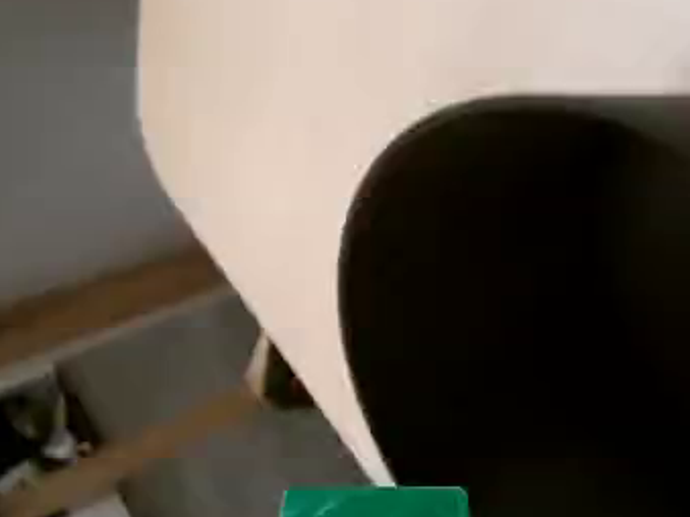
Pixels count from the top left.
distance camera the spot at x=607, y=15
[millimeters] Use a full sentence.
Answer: The depth of the spot at x=607, y=15 is 211 mm.
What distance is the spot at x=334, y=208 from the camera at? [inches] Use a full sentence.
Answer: The distance between the lens and the spot at x=334, y=208 is 12.5 in.
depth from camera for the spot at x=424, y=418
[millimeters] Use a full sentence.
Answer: Relative to the camera, the spot at x=424, y=418 sits at a depth of 206 mm.
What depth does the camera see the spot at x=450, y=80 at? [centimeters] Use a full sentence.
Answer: From the lens, the spot at x=450, y=80 is about 25.5 cm away.
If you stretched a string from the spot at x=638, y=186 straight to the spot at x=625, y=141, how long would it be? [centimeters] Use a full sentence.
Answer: The Euclidean distance from the spot at x=638, y=186 to the spot at x=625, y=141 measures 1.3 cm.
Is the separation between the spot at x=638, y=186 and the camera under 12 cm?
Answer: no
